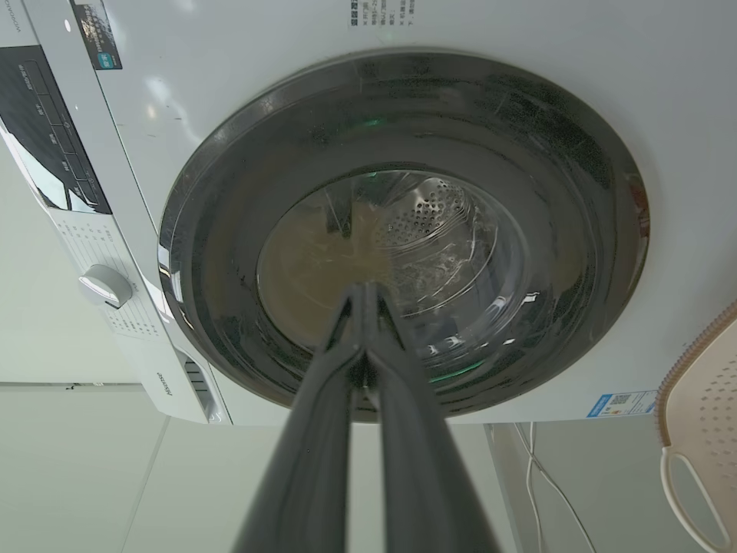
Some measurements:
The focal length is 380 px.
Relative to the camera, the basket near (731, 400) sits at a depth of 0.457 metres.
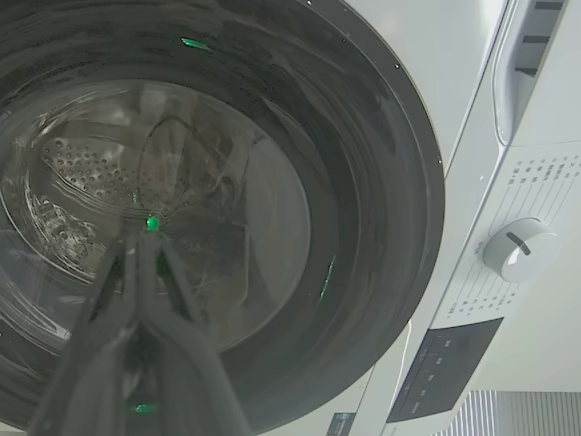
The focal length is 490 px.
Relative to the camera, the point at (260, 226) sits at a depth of 0.458 metres.
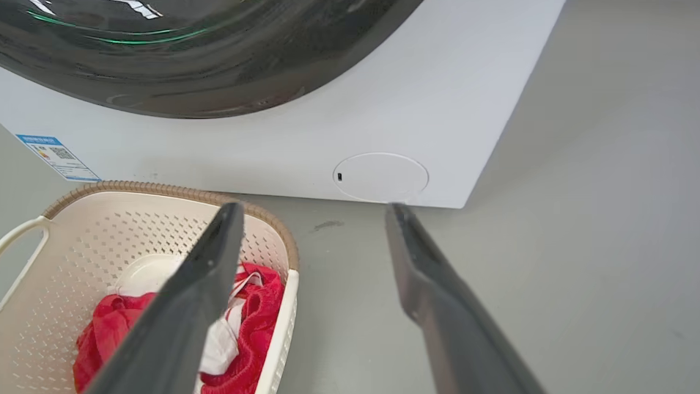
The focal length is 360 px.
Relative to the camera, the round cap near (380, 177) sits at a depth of 0.458 metres.
